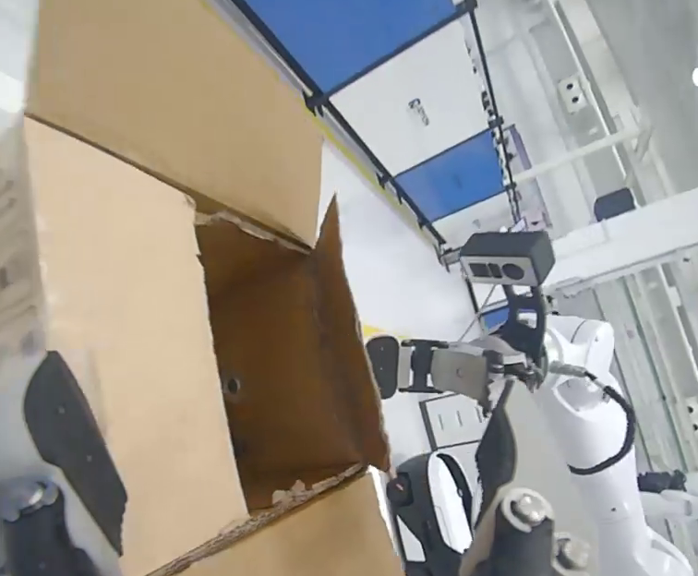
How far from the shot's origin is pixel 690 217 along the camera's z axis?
665.1 cm

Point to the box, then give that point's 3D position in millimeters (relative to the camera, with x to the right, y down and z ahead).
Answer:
[126, 293], at (-119, 1, 226)

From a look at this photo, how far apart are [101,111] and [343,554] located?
0.341 m

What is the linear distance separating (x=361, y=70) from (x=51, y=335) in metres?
3.294

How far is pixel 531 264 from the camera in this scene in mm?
364

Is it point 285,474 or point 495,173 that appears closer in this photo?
point 285,474

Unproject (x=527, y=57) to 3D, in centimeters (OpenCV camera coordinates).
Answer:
(226.8, -294.3, 644.8)

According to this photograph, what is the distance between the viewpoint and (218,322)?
1.645ft

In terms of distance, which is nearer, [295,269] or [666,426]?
[295,269]

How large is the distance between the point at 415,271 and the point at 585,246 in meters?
3.673

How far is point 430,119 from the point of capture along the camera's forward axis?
3.832 m

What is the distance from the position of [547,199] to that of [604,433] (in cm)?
784.3

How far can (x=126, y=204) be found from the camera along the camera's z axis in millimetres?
249

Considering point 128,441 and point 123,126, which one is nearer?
point 128,441

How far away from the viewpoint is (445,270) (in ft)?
20.548

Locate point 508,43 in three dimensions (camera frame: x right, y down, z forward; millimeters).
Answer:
(1972, -3052, 6298)

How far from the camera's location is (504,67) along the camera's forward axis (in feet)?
20.997

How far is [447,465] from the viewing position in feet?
7.701
